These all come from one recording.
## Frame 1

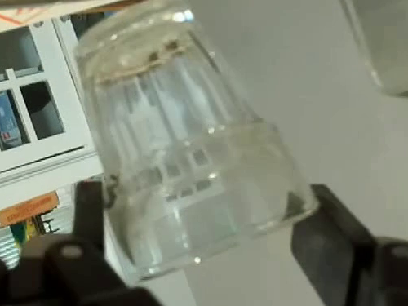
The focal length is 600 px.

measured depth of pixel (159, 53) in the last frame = 16.5 centimetres
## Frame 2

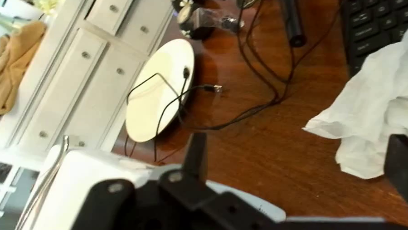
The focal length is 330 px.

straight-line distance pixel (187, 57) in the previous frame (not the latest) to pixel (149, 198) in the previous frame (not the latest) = 4.2 centimetres
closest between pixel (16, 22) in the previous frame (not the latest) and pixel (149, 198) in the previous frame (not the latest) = pixel (149, 198) in the previous frame (not the latest)
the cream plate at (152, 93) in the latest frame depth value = 69.4 centimetres
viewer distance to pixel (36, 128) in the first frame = 176.2 centimetres
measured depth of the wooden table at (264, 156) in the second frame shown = 42.5 centimetres
